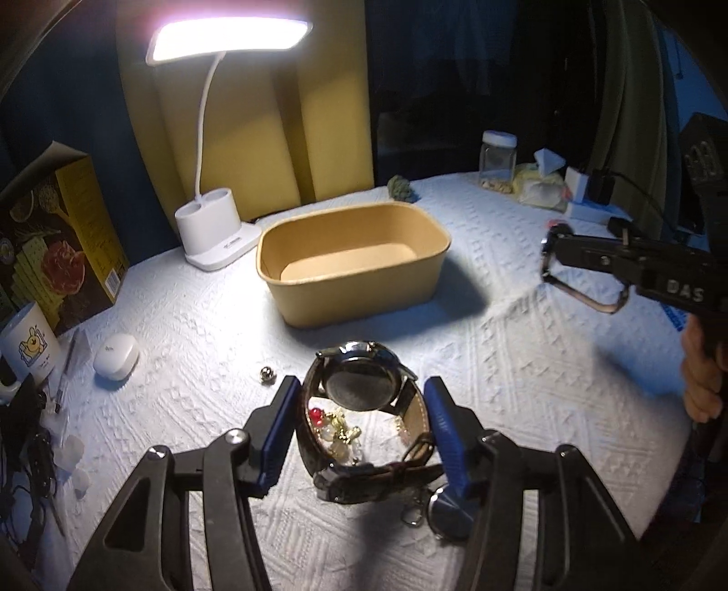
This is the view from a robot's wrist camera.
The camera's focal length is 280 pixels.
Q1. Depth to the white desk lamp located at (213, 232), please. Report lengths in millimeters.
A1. around 329 millimeters

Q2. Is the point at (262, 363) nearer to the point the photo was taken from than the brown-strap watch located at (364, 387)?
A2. no

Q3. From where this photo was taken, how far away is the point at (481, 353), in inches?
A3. around 8.2 inches

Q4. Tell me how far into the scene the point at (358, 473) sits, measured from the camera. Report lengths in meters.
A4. around 0.081 meters

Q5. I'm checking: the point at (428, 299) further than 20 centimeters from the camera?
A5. yes

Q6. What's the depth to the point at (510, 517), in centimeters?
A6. around 4.1 centimeters

